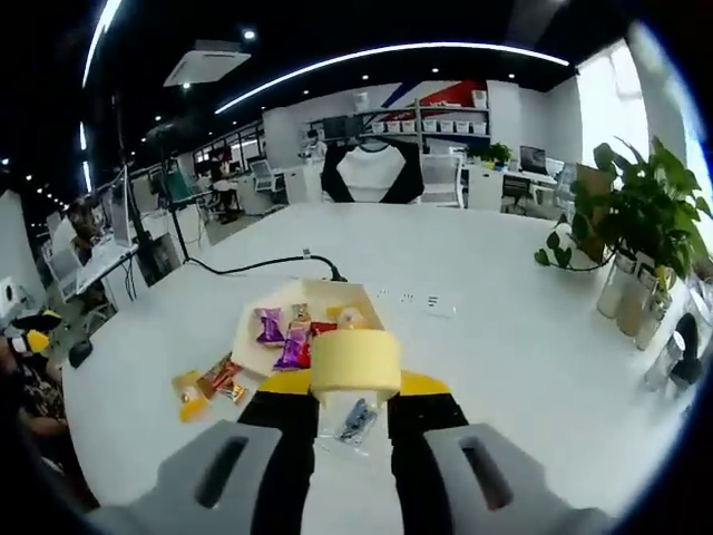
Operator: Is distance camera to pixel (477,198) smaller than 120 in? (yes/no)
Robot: Yes
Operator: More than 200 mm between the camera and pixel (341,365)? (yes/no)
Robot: No
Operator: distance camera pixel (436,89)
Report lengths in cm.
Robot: It's roughly 354.6 cm from the lens.
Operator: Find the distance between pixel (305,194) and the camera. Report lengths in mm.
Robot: I'd estimate 3223 mm.
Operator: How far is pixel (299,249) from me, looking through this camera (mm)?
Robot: It's 599 mm away.
